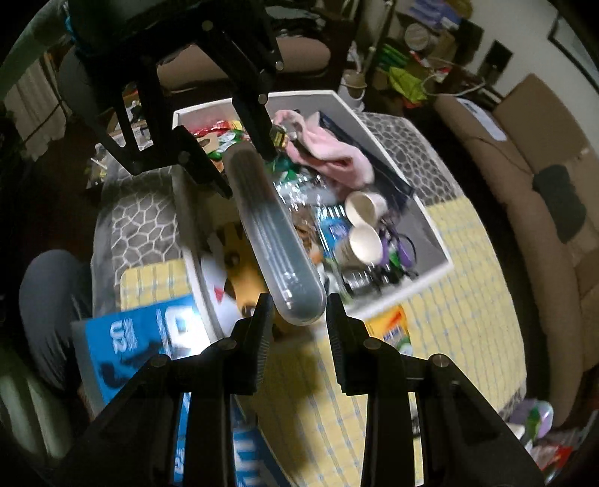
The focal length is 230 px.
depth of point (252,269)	23.9 cm
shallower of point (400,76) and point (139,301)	Point (139,301)
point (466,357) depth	31.1 cm
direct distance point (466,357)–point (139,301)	57.2 cm
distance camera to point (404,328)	30.6 cm
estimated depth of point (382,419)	4.4 cm
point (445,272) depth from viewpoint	26.2 cm
